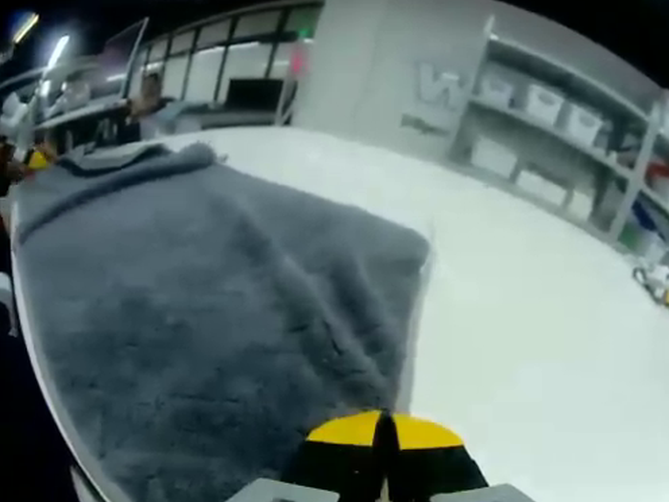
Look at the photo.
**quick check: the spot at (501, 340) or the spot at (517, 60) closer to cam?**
spot at (501, 340)

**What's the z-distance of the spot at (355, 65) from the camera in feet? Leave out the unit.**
7.9

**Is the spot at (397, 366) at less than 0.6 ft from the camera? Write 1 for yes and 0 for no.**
1

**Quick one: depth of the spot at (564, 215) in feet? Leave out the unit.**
6.0

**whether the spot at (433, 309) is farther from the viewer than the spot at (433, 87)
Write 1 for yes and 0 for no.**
0

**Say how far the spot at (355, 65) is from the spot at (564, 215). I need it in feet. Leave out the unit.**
7.8

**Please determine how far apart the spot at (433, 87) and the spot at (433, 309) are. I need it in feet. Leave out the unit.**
9.3

